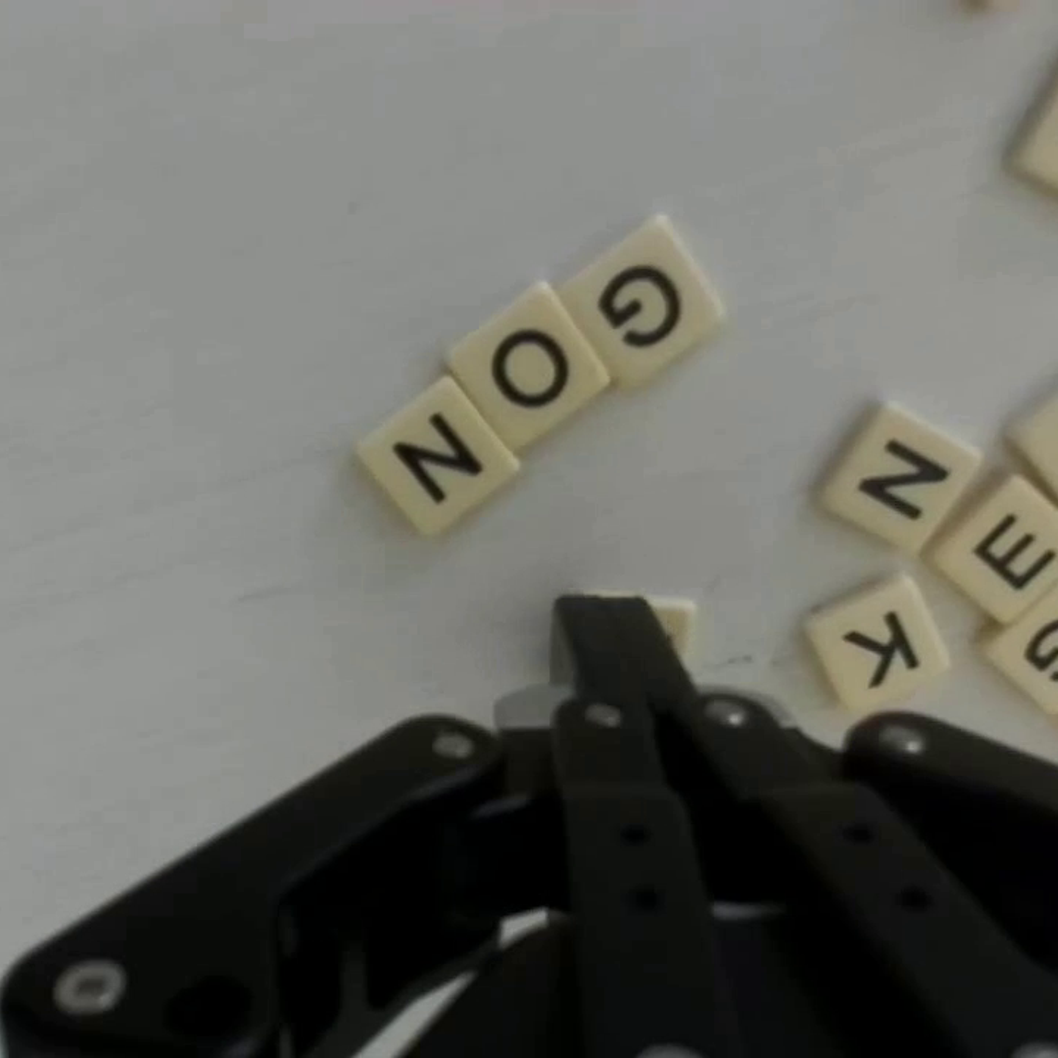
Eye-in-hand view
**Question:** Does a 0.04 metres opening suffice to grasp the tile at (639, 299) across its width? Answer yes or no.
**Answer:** Yes

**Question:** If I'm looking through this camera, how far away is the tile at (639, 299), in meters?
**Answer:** 0.159 metres

